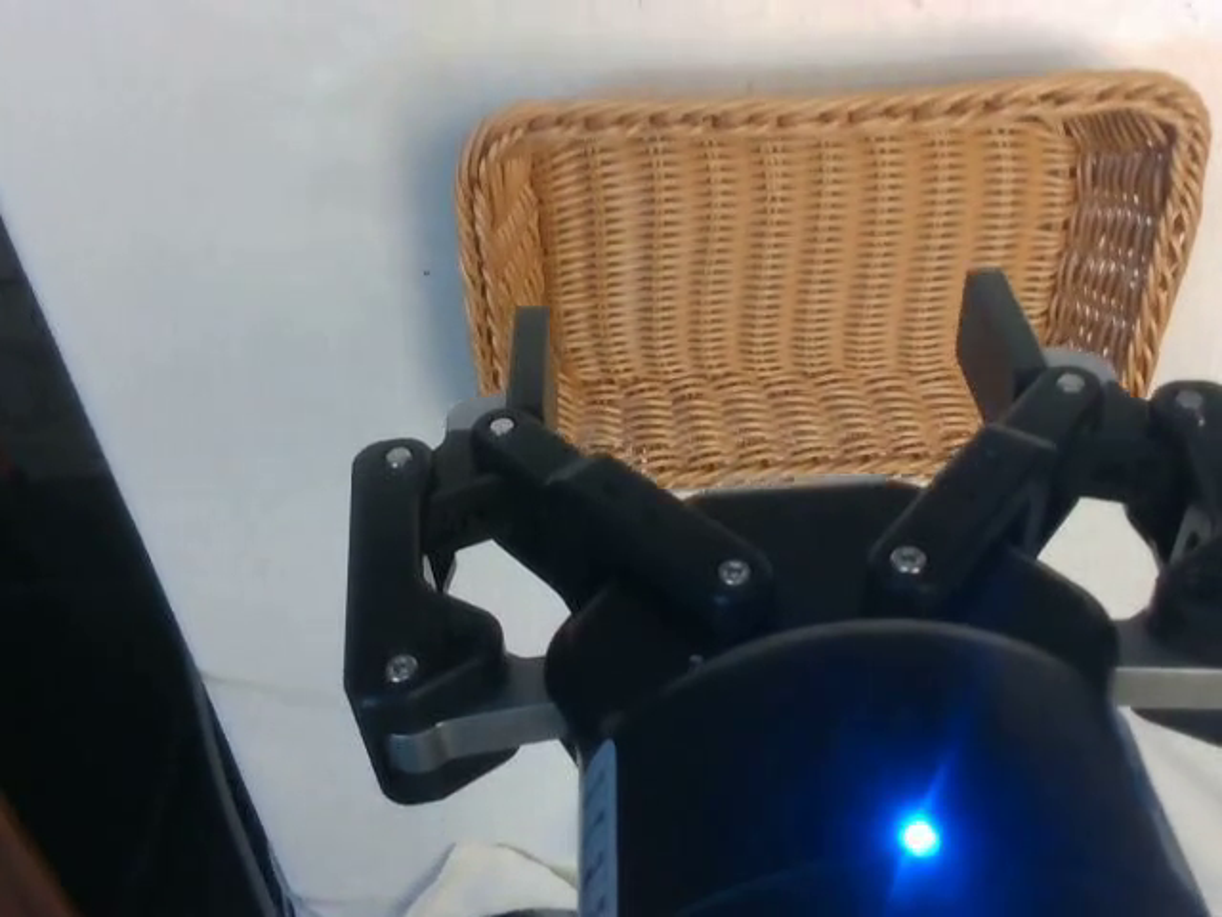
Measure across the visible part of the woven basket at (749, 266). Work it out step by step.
True size ≈ 29.8 cm
Opposite edges: (468, 304), (1185, 264)
Size in pixels = √((1185 − 468)² + (304 − 264)²) = 718 px
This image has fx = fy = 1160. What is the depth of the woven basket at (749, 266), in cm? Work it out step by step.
Distance = focal length × true size / size in pixels = 1160 × 29.8 / 718 = 48.1 cm
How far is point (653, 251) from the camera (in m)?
0.525
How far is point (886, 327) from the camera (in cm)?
55.8
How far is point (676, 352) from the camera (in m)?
0.562
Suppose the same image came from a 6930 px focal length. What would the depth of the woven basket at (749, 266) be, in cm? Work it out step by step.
Distance = focal length × true size / size in pixels = 6930 × 29.8 / 718 = 287.6 cm
